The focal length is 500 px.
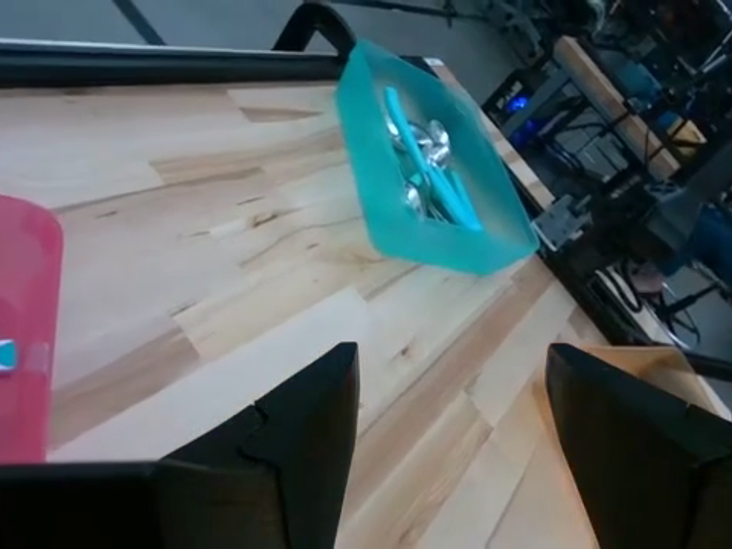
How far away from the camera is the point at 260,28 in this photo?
2219mm

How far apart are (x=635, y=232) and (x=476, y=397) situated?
0.980ft

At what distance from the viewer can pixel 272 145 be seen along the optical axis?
0.465 metres

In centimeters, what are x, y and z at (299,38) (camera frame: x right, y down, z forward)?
(-7.9, -28.6, 60.9)

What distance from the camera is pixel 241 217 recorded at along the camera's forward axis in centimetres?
39.7

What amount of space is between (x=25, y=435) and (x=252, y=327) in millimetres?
138

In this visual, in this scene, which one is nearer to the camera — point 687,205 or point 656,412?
point 656,412

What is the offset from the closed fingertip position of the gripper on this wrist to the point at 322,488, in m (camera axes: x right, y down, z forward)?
(-0.026, 0.013, -0.030)

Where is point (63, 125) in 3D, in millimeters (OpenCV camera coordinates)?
(-204, -101, 352)

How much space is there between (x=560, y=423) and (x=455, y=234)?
1.221 feet

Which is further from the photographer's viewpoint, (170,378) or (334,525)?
(170,378)

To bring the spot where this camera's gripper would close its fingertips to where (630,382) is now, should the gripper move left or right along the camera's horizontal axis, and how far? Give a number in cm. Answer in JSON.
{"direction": "right", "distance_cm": 2.5}

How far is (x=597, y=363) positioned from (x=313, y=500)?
2.21 inches

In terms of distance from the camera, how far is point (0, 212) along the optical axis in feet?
0.792

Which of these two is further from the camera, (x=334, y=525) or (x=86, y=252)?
(x=86, y=252)

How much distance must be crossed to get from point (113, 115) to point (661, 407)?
411 mm

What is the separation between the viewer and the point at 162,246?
1.127 feet

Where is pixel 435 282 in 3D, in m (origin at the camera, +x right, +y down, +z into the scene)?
(0.070, 0.008, 0.490)

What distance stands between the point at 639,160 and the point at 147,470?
197.2cm

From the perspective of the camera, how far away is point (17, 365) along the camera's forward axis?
25.4cm

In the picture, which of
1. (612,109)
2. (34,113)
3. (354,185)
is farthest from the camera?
(612,109)

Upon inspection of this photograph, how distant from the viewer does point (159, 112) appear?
40.9 cm

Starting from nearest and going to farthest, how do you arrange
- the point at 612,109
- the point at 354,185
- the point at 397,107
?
the point at 354,185 < the point at 397,107 < the point at 612,109

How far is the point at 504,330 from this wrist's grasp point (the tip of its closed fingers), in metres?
0.426

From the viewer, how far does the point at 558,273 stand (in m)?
0.644

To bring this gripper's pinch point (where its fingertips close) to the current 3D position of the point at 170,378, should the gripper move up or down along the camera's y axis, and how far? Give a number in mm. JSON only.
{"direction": "down", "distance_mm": 41}

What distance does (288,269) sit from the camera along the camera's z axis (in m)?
0.394
